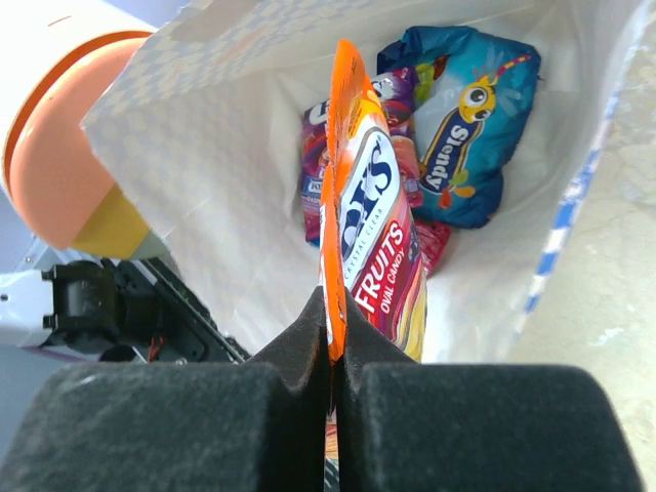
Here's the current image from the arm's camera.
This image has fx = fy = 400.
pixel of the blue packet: <470, 117>
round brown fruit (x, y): round brown fruit not visible
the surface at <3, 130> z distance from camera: 31 cm
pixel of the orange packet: <370, 232>
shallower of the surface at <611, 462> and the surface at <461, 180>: the surface at <611, 462>
